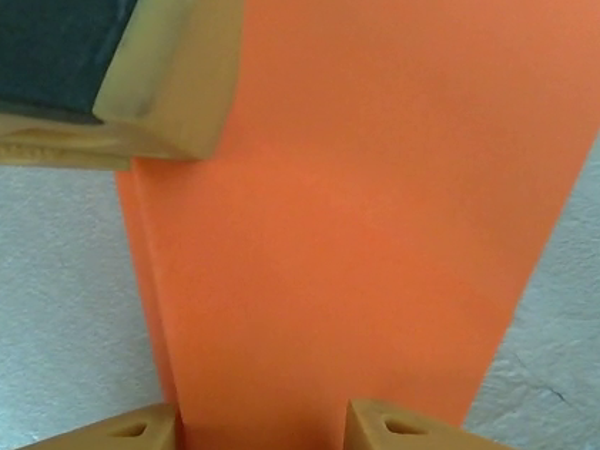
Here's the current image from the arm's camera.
- vertical aim offset for the paper @ (381, 171), gripper frame: Up by 33 mm.
- the paper @ (381, 171) lateral offset from jaws: Right by 22 mm.
- approach-axis distance from the gripper tips to the paper @ (381, 171): 33 mm.
